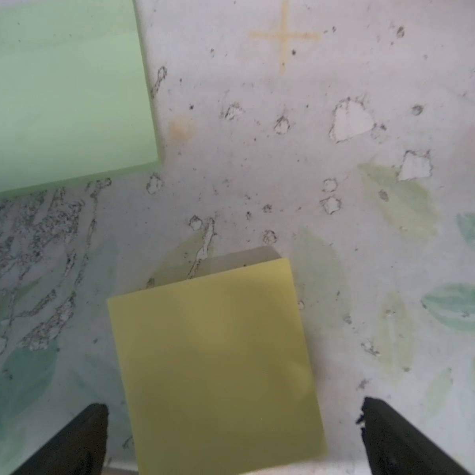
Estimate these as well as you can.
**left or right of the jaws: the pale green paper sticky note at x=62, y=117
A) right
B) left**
B

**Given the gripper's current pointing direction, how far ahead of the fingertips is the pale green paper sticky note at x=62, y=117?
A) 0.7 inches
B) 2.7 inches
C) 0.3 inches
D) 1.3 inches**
B

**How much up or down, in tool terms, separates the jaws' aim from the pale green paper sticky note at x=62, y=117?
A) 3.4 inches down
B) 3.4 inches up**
B

